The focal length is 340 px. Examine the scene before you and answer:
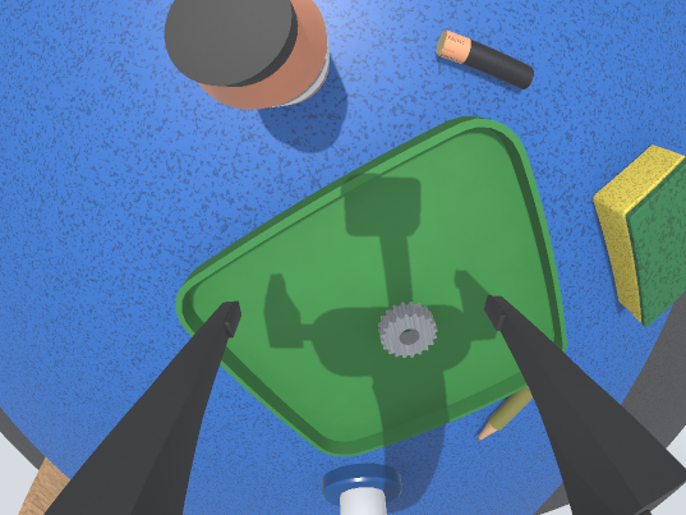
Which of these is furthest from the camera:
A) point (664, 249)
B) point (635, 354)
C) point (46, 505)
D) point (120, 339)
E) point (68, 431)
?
point (46, 505)

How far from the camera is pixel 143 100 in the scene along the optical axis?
148mm

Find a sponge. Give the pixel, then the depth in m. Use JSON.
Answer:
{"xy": [652, 231], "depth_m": 0.146}

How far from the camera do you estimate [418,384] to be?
0.794ft

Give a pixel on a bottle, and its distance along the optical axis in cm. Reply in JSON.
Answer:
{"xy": [248, 38], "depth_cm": 6.1}

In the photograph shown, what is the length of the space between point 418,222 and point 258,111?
4.09 inches

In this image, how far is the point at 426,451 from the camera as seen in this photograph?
297mm

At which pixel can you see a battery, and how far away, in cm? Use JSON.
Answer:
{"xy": [484, 59], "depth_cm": 13.3}

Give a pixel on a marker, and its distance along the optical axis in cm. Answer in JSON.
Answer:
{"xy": [506, 412], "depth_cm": 25.2}

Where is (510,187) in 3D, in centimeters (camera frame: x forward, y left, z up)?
(17.3, -9.5, 4.1)

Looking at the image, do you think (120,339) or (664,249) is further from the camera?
(120,339)

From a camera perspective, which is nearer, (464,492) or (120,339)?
(120,339)

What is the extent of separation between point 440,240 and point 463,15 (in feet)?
0.415

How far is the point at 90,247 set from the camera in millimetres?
186

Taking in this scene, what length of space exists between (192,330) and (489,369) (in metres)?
0.221

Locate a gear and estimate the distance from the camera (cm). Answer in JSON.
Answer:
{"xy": [410, 338], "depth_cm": 21.1}

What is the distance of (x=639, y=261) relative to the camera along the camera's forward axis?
15.5 cm

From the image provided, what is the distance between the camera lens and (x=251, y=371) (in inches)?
9.10

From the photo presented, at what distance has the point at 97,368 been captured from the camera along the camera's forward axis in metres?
0.239

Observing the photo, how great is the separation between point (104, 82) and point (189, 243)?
113mm

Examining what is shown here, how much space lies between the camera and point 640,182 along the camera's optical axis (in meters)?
0.149

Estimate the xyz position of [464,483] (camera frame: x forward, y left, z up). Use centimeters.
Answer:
(34.5, -15.8, -28.9)

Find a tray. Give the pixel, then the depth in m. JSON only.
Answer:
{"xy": [374, 263], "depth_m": 0.194}
